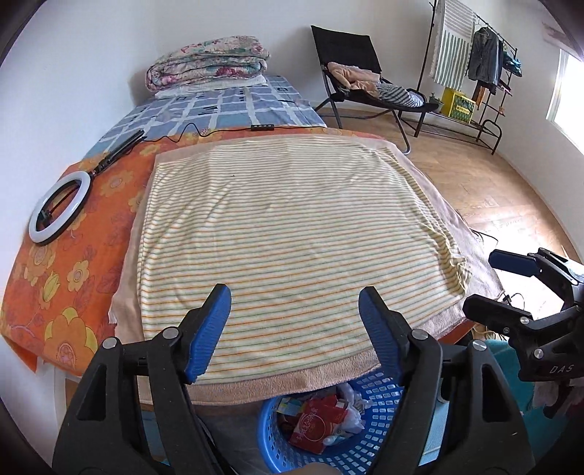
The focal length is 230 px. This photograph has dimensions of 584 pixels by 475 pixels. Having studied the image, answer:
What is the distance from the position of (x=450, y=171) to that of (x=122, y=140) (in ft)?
6.15

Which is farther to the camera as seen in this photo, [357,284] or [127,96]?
[127,96]

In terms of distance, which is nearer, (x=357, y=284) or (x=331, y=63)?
(x=357, y=284)

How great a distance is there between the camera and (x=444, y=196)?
40.80 inches

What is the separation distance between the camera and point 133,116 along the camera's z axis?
0.86 meters

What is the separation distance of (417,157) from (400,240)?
4.212 ft

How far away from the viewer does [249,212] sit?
0.36 meters

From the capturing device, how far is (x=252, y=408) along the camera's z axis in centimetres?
22.8

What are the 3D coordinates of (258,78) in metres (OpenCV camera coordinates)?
(-0.211, -0.927, 1.140)

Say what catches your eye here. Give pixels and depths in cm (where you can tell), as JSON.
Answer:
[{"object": "striped towel", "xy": [292, 227], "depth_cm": 35.1}, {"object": "black chair", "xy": [350, 59], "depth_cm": 128.3}, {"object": "blue perforated basket", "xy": [380, 398], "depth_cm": 33.4}, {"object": "folded quilt", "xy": [208, 66], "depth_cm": 97.3}, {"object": "red packet", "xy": [318, 420], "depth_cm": 32.8}, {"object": "ring light", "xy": [58, 208]}]

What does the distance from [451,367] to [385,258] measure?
278 millimetres

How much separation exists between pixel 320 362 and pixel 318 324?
0.156 feet

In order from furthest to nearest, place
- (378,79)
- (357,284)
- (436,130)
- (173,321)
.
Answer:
(436,130)
(378,79)
(357,284)
(173,321)

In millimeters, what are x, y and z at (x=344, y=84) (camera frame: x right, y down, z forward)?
(299, -843, 1084)

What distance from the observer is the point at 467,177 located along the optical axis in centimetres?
126.0

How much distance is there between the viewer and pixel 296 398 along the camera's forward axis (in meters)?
0.37

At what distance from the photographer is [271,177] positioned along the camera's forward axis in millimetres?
427

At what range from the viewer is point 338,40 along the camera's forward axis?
1254 millimetres
